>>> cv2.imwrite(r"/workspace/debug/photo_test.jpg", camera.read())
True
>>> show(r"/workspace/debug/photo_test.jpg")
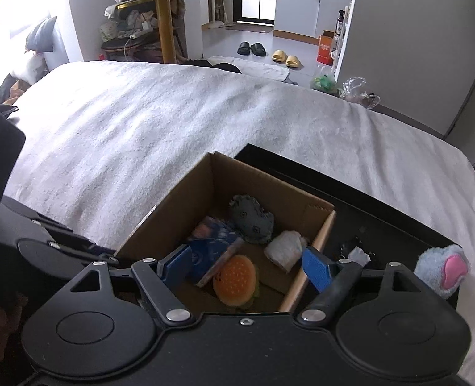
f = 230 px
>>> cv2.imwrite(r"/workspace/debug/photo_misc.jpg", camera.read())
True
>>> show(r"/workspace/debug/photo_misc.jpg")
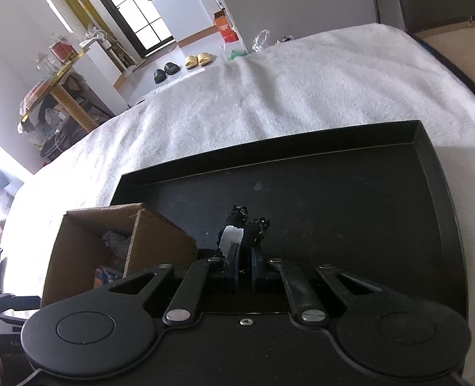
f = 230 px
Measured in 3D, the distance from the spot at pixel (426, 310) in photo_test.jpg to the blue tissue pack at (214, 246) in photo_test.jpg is 8.4 inches.
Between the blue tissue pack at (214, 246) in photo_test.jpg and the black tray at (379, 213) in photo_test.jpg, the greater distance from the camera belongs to the black tray.
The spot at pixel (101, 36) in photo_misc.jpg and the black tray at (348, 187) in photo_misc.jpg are 124.7 inches apart.
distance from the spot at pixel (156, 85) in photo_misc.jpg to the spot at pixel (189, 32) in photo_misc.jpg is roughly 35.1 inches
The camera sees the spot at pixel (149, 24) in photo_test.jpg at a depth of 42.5 inches.
